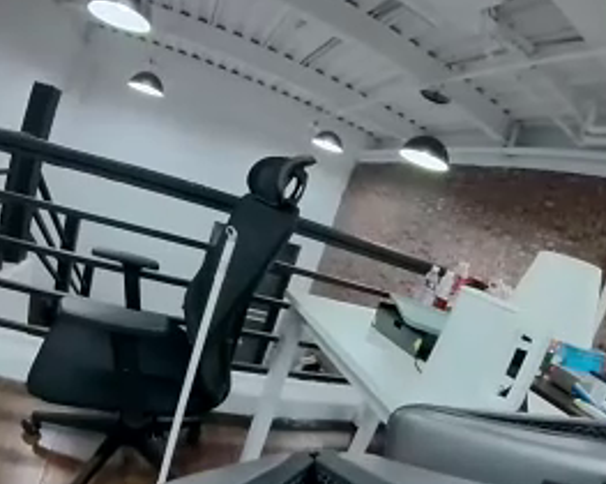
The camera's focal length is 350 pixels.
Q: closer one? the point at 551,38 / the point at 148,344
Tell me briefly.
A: It's the point at 148,344.
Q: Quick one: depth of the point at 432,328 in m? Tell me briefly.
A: It's roughly 0.82 metres from the lens.
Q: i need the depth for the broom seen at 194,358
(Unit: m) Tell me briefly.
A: 0.86 metres or so.
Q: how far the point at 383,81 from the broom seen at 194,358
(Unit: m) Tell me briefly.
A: About 4.77 metres, straight-line.
